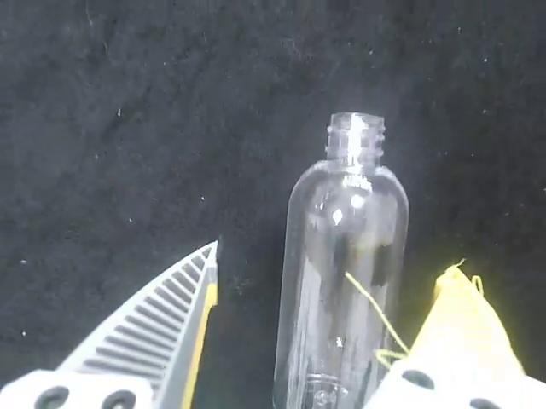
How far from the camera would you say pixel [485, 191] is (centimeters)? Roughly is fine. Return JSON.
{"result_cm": 16}
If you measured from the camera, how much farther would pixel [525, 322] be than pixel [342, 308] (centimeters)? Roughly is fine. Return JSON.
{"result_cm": 5}
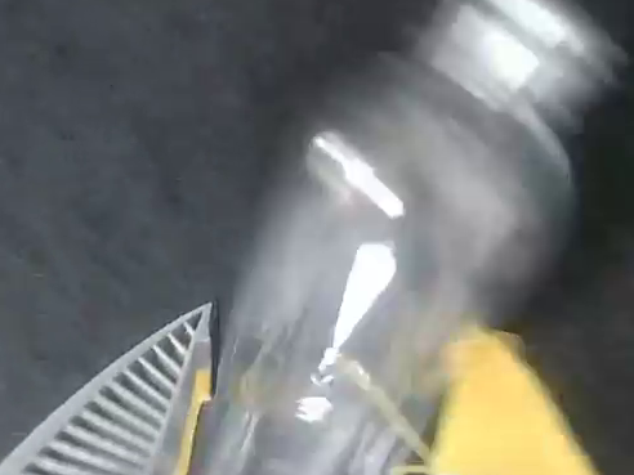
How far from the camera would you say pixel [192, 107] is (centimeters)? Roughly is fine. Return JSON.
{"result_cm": 14}
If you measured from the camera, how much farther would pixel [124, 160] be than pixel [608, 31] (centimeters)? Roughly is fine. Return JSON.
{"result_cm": 4}
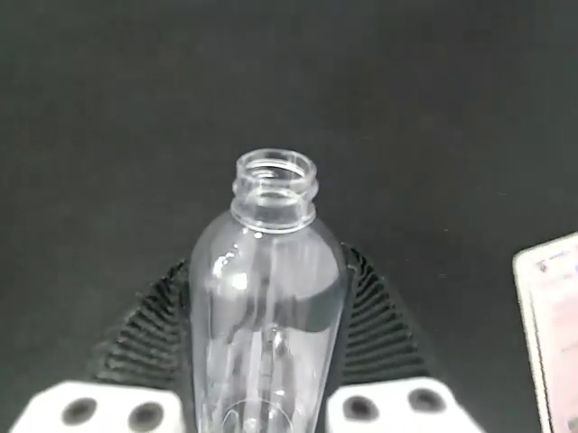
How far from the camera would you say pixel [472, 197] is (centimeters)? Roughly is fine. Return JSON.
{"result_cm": 24}
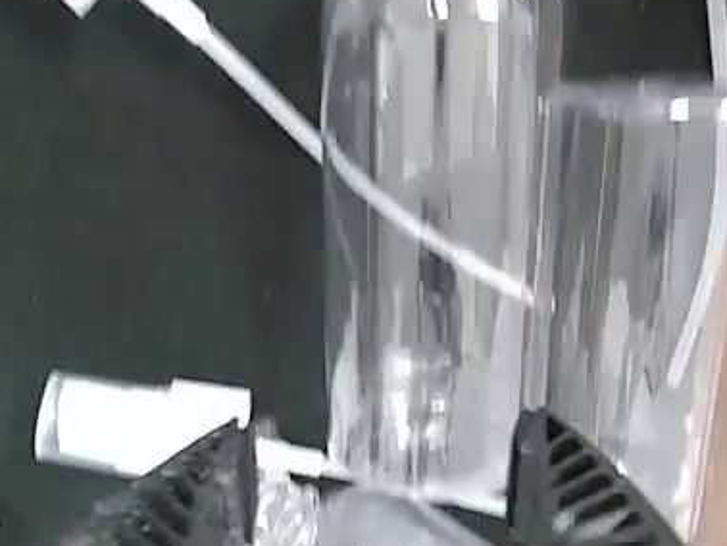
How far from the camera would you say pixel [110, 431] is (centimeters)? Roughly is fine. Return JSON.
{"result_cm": 18}
